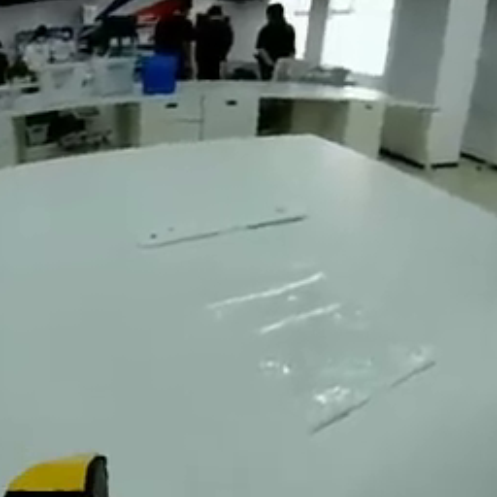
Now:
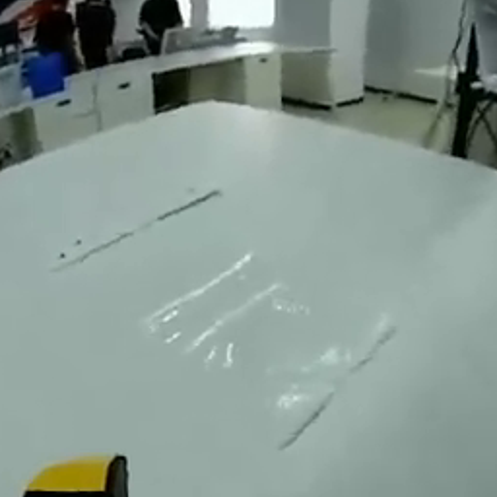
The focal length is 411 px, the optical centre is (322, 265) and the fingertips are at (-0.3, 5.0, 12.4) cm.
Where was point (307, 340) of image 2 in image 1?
[354, 355]
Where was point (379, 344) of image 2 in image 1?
[418, 371]
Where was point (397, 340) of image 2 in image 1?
[434, 371]
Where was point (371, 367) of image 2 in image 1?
[407, 389]
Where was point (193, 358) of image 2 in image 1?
[248, 347]
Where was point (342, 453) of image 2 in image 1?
[361, 454]
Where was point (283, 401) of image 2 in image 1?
[320, 400]
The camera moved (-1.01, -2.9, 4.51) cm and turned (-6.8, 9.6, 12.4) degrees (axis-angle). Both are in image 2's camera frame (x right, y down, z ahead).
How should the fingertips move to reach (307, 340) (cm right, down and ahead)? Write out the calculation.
Same point in image 1: (354, 355)
Lens distortion: small
Without the rotation = (354, 355) rotated by (6.8, -9.6, -12.4) degrees = (299, 304)
Parallax in y = 304 - 340 = -36 px
Pixels from centre = 304 - 265 = 39 px
Depth = (focal length * move down - pixels from centre * move ahead) / parallax = (411 * (-2.9) - 39 * 4.51) / (-36) = (-1191.9 - 175.89) / (-36) = -1367.79 / (-36) = 38.0 cm
Right of the camera = (x - centre x) * depth / focal length = (307 - 322) * 38.0 / 411 = -1.4 cm
Down from the camera = (y - centre y) * depth / focal length = (340 - 265) * 38.0 / 411 = 6.9 cm
From the fingertips = (right, down, depth) - fingertips = (-1.4, 6.9, 38.0) - (-0.3, 5.0, 12.4) = (-1.1, 1.9, 25.6) cm
Between the fingers? no
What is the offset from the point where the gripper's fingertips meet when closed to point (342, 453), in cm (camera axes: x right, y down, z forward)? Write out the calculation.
Same point in image 1: (361, 454)
Lens distortion: noticeable, but triangulation still works here
Without the rotation = (361, 454) rotated by (6.8, -9.6, -12.4) degrees = (325, 392)
Parallax in y = 392 - 453 = -61 px
Pixels from centre = 392 - 265 = 127 px
Depth = (focal length * move down - pixels from centre * move ahead) / parallax = (411 * (-2.9) - 127 * 4.51) / (-61) = (-1191.9 - 572.77) / (-61) = -1764.67 / (-61) = 28.9 cm
Right of the camera ≈ 1.5 cm
Down from the camera ≈ 14.2 cm
From the fingertips = (right, down, depth) - fingertips = (1.5, 14.2, 28.9) - (-0.3, 5.0, 12.4) = (1.8, 9.2, 16.5) cm
Between the fingers? no
